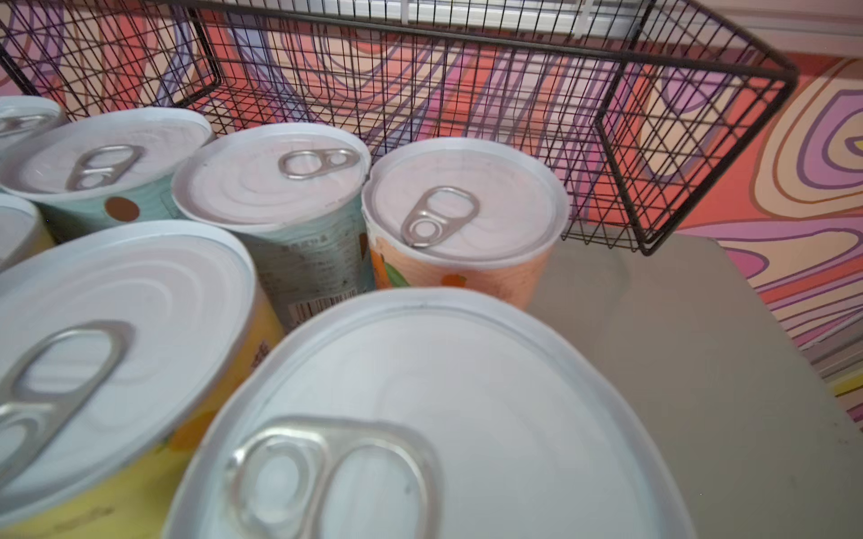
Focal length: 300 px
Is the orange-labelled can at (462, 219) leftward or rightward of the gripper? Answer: It's right for the orange-labelled can at (462, 219).
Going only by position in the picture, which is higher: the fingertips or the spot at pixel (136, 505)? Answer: The fingertips are higher in the picture.
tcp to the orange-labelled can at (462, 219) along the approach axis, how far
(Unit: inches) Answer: Approximately 1.5 in.
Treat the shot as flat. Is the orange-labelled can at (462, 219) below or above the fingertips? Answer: The orange-labelled can at (462, 219) appears above the fingertips in the shot.
